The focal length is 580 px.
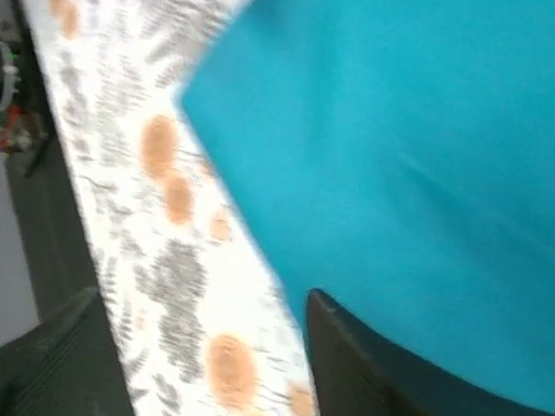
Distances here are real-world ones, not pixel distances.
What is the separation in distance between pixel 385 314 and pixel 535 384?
5.1 cm

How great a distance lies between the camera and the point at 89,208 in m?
0.430

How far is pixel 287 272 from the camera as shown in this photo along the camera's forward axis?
242 millimetres

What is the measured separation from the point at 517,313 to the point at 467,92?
70 mm

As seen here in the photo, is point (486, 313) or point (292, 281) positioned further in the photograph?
point (292, 281)

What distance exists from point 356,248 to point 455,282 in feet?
0.121

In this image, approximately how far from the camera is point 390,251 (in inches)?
8.25

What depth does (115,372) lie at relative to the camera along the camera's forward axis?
1.310 ft

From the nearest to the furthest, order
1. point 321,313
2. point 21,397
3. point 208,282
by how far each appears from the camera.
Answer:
point 21,397
point 321,313
point 208,282

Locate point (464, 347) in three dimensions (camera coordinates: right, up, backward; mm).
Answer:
(61, -46, -196)

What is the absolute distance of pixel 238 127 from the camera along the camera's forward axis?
260 millimetres

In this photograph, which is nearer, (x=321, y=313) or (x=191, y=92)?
(x=321, y=313)

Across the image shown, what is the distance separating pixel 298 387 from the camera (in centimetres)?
27.5

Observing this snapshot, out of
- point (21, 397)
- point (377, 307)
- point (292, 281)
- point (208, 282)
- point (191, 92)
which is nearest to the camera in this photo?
point (21, 397)

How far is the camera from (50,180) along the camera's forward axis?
485mm

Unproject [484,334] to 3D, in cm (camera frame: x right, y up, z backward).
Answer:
(6.6, -4.0, -19.2)

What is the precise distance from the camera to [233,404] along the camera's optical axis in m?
0.308

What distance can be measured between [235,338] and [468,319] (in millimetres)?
144

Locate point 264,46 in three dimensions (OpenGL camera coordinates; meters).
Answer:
(-0.006, 0.071, -0.258)

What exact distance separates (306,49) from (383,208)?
0.078 meters

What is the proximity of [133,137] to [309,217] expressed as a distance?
0.627 feet

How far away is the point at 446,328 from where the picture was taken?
0.201m
